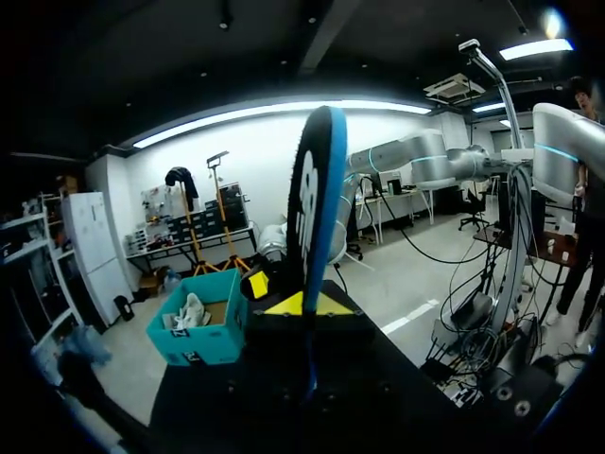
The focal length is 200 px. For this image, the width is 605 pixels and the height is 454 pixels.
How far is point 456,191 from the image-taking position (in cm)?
369.9

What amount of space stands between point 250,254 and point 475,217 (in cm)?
447.3

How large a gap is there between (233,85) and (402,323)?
160.02 inches

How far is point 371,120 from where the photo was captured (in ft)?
12.179

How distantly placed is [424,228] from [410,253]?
1.201 m

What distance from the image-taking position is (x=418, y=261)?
2.361 metres

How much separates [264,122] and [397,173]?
283.2cm

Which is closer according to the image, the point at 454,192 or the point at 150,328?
the point at 150,328

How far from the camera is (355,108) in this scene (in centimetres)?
359.5

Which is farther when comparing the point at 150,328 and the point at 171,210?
the point at 171,210

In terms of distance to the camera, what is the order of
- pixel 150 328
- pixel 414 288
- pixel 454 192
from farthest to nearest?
pixel 454 192 → pixel 414 288 → pixel 150 328

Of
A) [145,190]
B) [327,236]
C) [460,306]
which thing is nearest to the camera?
[327,236]

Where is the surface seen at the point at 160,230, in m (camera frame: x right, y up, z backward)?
(-2.767, -0.140, -3.018)

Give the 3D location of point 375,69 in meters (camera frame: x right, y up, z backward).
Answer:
(1.511, 3.359, -3.210)

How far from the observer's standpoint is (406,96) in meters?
3.481

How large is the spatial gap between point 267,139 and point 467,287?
11.937 ft

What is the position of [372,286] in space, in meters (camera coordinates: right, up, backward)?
(0.751, -0.717, -2.097)

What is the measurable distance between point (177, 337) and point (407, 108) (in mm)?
4842

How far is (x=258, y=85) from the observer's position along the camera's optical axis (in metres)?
2.801

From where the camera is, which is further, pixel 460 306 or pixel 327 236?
pixel 460 306

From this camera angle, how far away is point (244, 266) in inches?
103.62

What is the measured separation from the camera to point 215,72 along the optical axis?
7.874 feet

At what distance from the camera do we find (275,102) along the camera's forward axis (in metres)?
2.704
